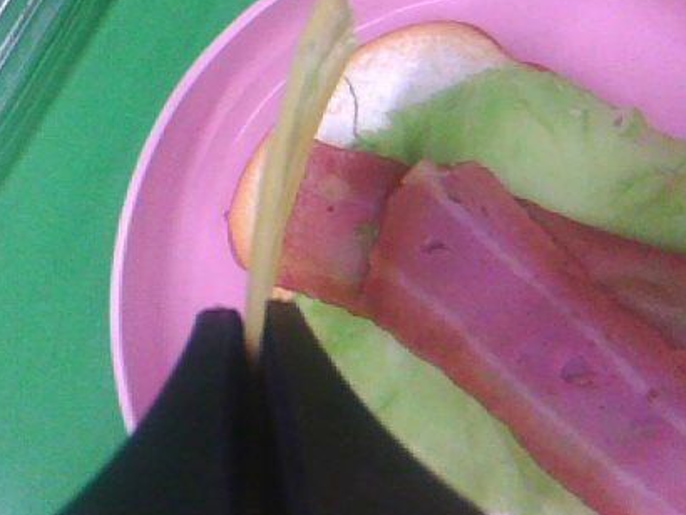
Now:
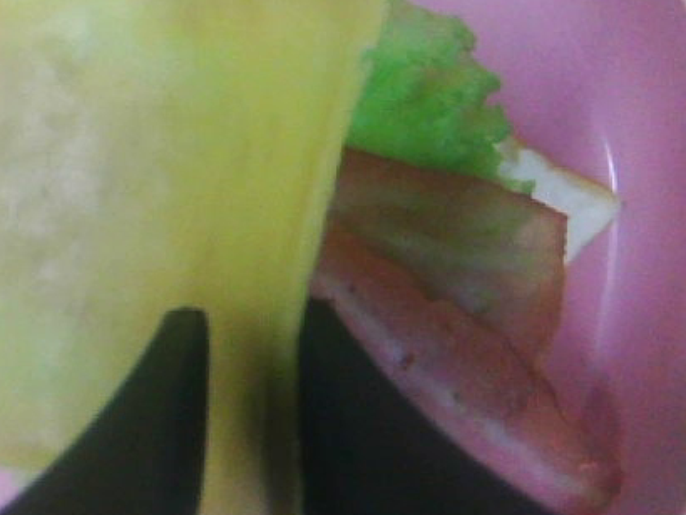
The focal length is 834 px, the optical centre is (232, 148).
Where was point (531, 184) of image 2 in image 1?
out of view
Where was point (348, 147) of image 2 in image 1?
[604, 232]
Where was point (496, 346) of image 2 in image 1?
out of view
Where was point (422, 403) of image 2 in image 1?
[663, 430]
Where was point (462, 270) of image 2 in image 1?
out of view
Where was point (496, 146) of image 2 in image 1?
out of view
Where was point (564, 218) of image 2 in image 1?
out of view
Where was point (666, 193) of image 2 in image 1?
out of view
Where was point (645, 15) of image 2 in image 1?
out of view
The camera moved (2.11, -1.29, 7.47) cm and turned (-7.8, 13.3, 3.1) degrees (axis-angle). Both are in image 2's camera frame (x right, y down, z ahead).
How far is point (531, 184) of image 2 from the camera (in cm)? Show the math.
In image 1: out of view, so can't triangulate
Estimated depth: about 16.0 cm
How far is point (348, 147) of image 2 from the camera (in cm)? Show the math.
In image 1: (604, 232)
Lens distortion: small
Corrected for the turn = (604, 232) rotated by (7.8, -13.3, -3.1) degrees = (390, 102)
Shift in y = 102 - 147 = -45 px
Pixels from centre = 102 - 148 = -46 px
Depth = (focal length * move down - pixels from centre * move ahead) / shift = (834 * (-1.29) - (-46) * 7.47) / (-45) = (-1075.86 - (-343.62)) / (-45) = -732.24 / (-45) = 16.3 cm
